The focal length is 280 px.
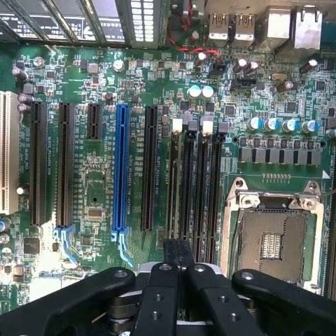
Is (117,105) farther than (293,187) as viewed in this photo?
No

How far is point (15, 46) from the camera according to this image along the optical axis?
7.55 inches

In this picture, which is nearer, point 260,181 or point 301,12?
point 301,12

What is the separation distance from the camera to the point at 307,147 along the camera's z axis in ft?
0.691

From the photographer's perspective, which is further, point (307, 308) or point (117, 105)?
point (117, 105)

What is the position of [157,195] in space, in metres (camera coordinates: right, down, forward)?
(-0.008, 0.020, 0.204)

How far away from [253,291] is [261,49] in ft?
0.546

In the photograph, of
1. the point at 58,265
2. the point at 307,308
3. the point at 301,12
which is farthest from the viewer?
the point at 58,265

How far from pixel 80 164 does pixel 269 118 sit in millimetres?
144

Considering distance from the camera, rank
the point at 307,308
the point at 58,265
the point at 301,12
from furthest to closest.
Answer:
the point at 58,265 → the point at 301,12 → the point at 307,308

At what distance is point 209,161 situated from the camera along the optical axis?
205 mm

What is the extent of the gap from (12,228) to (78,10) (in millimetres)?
164

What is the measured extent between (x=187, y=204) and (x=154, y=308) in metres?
0.126

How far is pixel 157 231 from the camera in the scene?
0.206 meters

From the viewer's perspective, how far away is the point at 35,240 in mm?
199

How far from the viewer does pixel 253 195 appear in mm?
206

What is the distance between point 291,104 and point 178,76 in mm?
86

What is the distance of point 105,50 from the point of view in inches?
7.76

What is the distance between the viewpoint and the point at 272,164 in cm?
21.0

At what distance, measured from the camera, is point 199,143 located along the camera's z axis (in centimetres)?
20.1

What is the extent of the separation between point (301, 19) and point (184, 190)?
133 mm

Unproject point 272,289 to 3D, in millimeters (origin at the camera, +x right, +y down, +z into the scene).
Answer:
(36, 42, 95)

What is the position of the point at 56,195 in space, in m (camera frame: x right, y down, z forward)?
(-0.082, 0.020, 0.199)
